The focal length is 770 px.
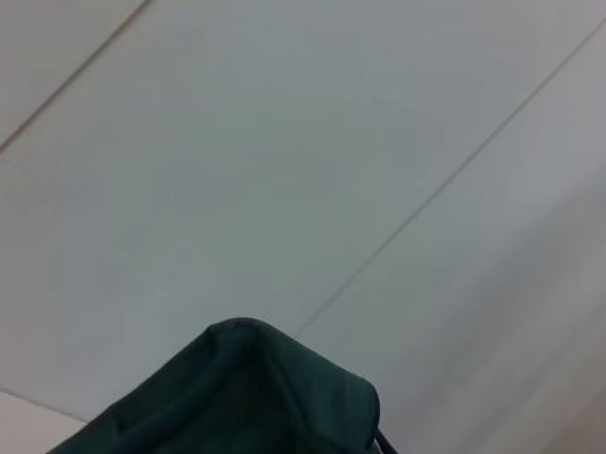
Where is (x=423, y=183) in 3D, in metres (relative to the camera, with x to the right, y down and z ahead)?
(0.108, -0.039, 0.700)

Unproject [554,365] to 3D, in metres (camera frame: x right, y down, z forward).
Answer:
(0.403, 0.224, 1.275)

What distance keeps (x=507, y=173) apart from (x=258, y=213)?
312mm

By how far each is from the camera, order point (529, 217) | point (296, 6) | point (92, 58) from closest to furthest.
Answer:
point (92, 58) → point (296, 6) → point (529, 217)

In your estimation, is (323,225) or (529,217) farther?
(529,217)

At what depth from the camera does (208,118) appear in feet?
1.628

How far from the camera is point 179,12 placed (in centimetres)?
43.6

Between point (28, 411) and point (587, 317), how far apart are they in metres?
0.932

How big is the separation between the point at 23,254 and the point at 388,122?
29.6 centimetres

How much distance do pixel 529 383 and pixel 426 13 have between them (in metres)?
0.831

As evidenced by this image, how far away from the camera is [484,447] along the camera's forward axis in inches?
51.14

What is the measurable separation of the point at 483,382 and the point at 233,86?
29.66 inches

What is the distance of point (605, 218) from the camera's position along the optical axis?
101.7 cm

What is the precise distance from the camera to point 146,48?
437 millimetres

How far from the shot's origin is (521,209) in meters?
0.852

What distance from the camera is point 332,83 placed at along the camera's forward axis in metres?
0.548

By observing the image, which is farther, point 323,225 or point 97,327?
point 323,225

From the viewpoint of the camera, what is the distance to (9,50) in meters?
0.389

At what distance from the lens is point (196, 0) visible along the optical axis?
1.439ft

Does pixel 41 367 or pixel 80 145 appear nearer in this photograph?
pixel 80 145

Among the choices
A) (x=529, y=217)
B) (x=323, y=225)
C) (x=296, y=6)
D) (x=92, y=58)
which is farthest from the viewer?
(x=529, y=217)

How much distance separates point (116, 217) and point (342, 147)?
0.621 ft

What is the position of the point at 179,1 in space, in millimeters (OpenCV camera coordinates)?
(-69, -126, 432)
